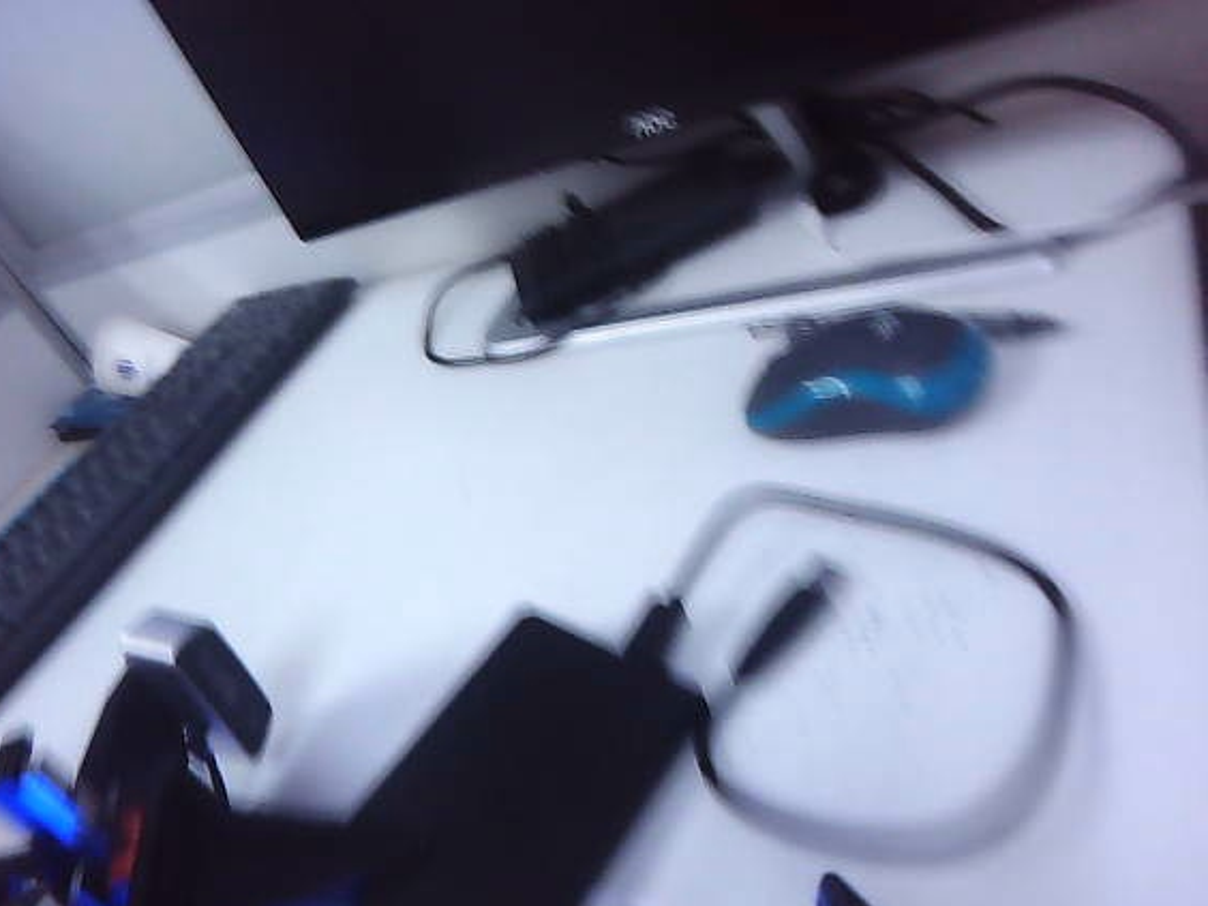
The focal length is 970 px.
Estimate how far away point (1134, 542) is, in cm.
30.6
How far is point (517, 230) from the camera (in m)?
0.687
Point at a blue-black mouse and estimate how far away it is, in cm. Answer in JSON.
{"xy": [900, 369], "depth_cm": 36.5}
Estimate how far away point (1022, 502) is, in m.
0.336
